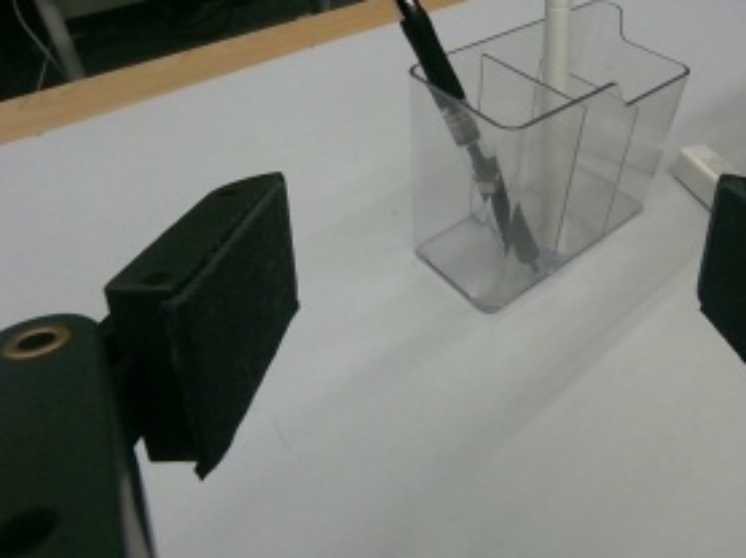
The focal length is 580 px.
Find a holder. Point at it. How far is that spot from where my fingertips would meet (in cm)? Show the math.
Where the fingertips would meet: pixel (511, 269), depth: about 11.2 cm
Holder: pixel (527, 186), depth: about 22.9 cm
Forward = object depth - fingertip depth = 22.9 - 11.2 = 11.7 cm
Right of the fingertips: about 1.7 cm
Down from the fingertips: about -2.6 cm
Distance = sqrt(forward^2 + right^2 + down^2) = sqrt(11.7^2 + 1.7^2 + (-2.6)^2) = 12.1 cm
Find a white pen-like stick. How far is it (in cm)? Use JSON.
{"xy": [559, 143], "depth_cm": 22.7}
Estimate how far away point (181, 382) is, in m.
0.07
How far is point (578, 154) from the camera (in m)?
0.24
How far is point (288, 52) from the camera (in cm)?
50.2
